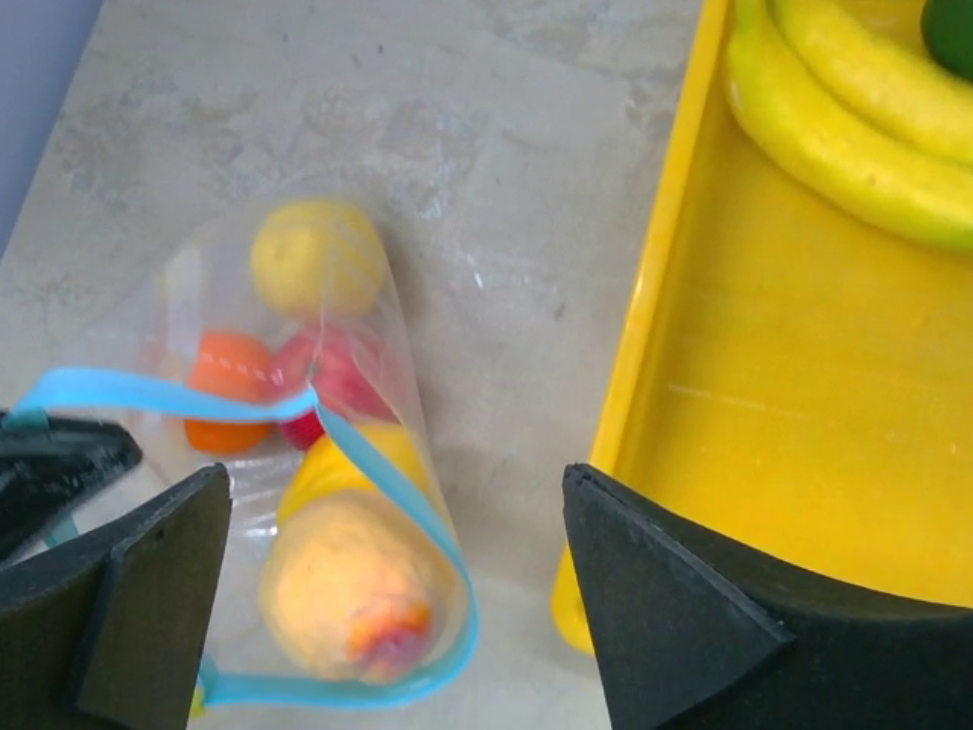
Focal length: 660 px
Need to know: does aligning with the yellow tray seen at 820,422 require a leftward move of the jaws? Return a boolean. false
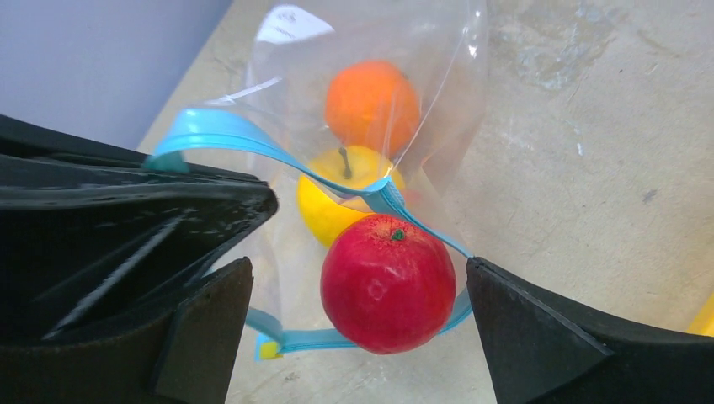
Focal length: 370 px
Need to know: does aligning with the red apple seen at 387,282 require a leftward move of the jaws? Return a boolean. false
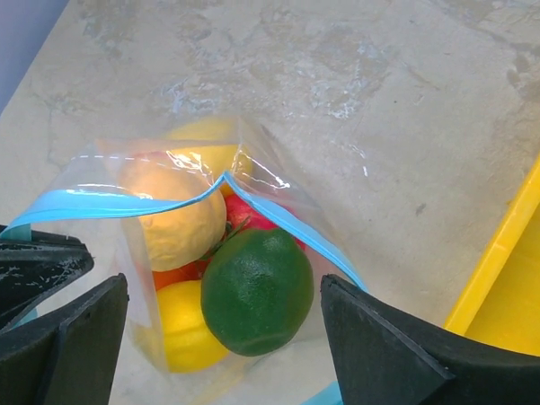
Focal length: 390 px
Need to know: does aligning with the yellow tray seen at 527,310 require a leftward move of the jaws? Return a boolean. false
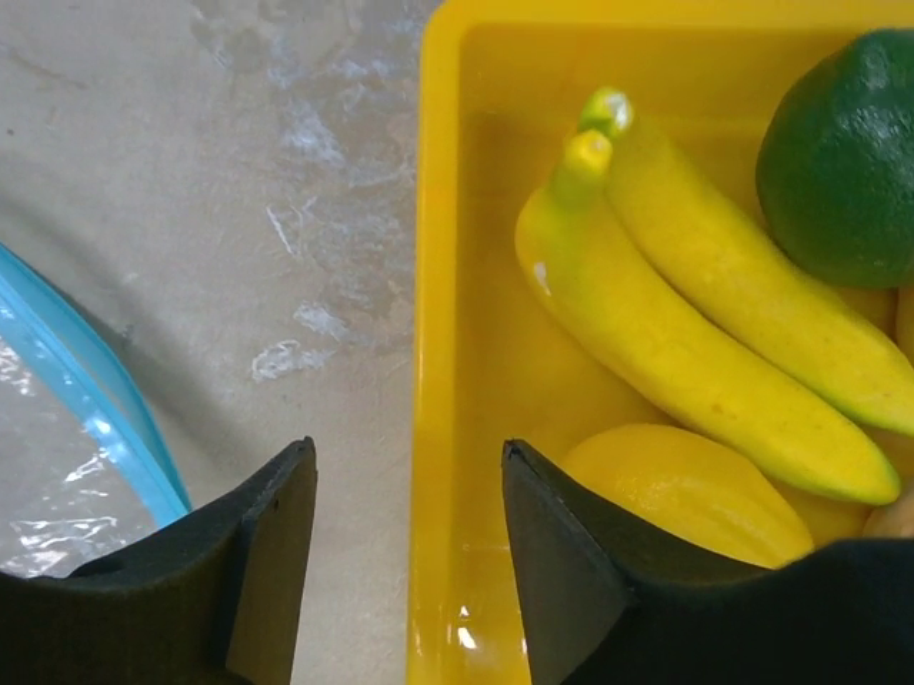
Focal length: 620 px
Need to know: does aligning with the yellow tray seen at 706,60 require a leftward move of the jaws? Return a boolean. false
